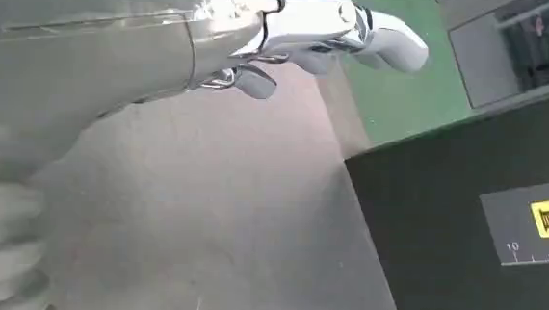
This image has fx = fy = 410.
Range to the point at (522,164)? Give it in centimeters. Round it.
21 centimeters

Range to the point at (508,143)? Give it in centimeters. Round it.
21 centimeters

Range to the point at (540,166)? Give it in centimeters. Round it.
20 centimeters

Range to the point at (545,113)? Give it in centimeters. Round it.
19 centimeters

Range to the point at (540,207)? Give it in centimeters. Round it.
20 centimeters

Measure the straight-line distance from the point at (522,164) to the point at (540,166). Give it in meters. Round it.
0.01 meters

